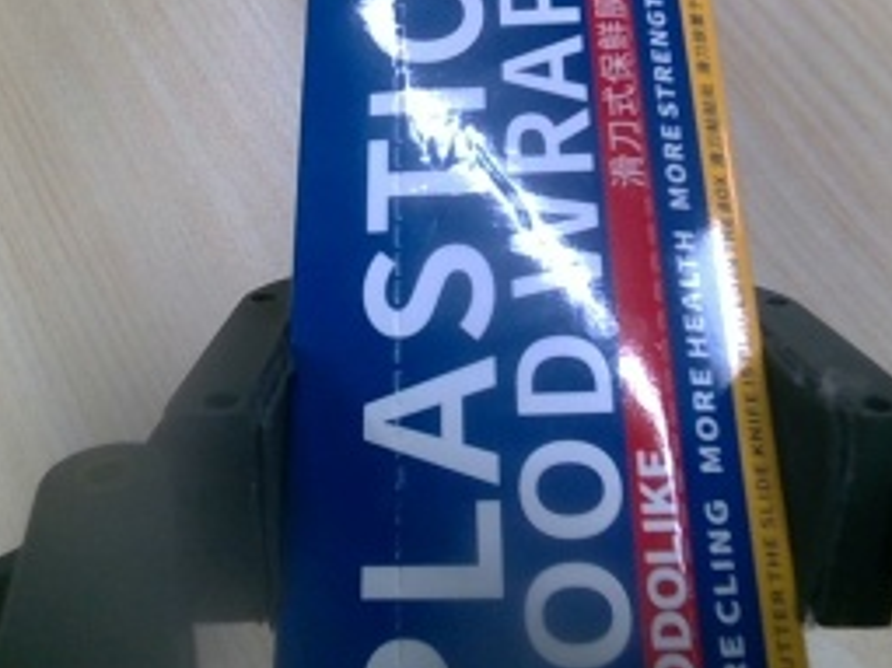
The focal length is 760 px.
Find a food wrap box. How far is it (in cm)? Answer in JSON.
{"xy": [540, 543], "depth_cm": 6.5}
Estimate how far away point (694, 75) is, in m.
0.078
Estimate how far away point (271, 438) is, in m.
0.066
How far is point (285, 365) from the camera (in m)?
0.074
